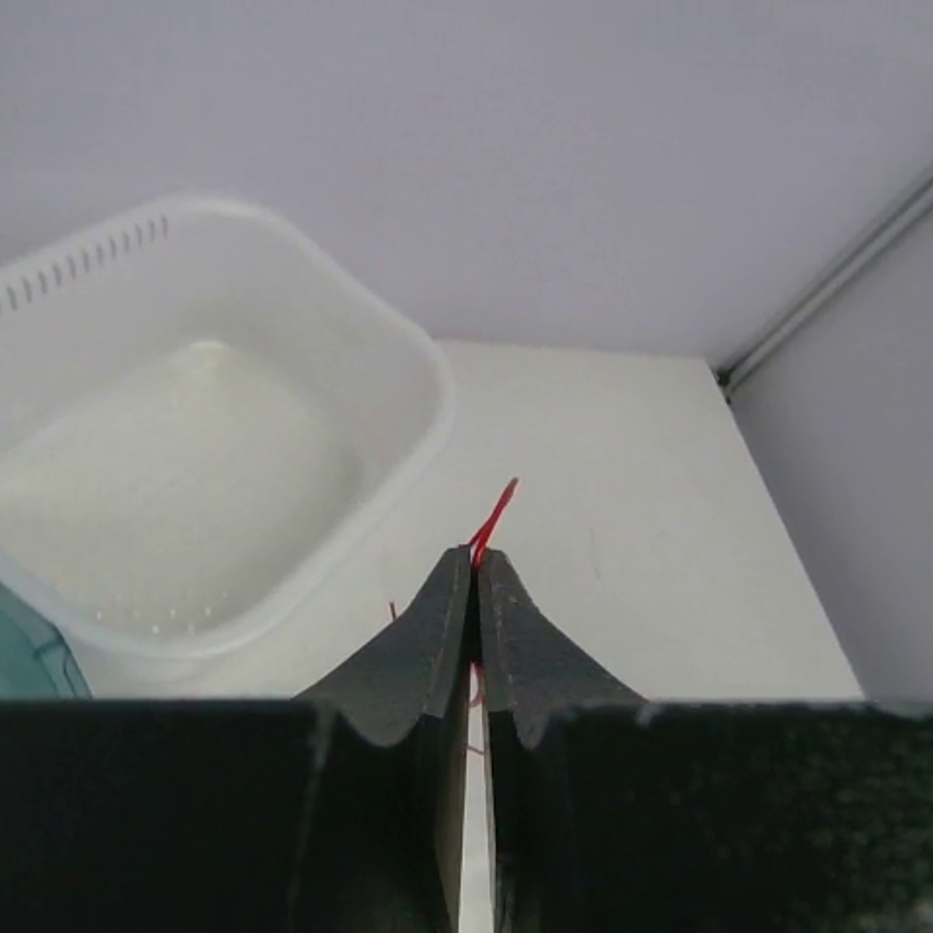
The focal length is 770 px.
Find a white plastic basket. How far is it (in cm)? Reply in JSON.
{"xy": [156, 418], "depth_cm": 66.0}
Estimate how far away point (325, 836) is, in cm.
3.6
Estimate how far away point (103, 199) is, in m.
0.593
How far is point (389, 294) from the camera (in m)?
0.771
